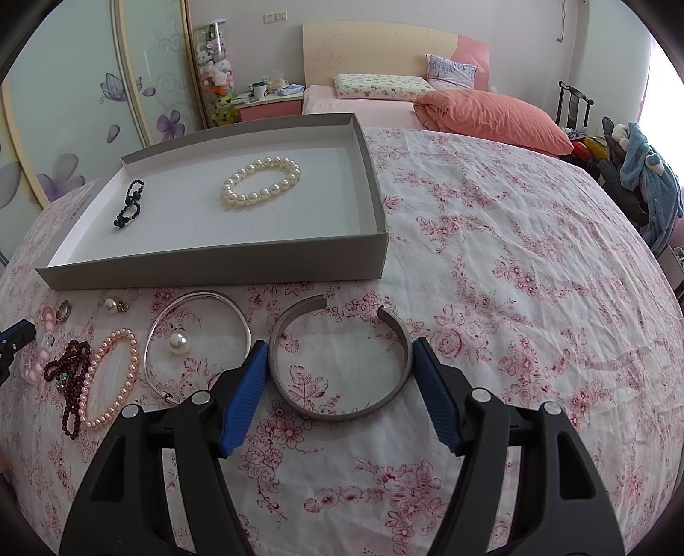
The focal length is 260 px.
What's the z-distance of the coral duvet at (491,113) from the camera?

79.1 cm

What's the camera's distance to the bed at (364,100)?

133.0 cm

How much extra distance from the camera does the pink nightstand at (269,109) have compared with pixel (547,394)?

141.1 cm

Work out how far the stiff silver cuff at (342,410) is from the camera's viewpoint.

10.7 cm

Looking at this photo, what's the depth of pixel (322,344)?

12.8 cm

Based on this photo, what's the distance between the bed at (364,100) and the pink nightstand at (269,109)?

67.0 cm

